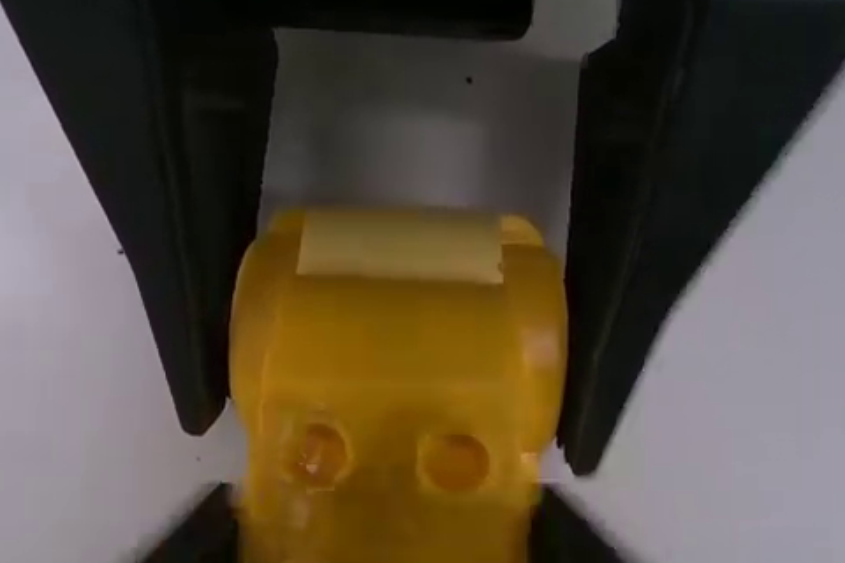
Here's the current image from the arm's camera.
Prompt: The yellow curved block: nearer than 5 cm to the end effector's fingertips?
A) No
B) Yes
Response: B)

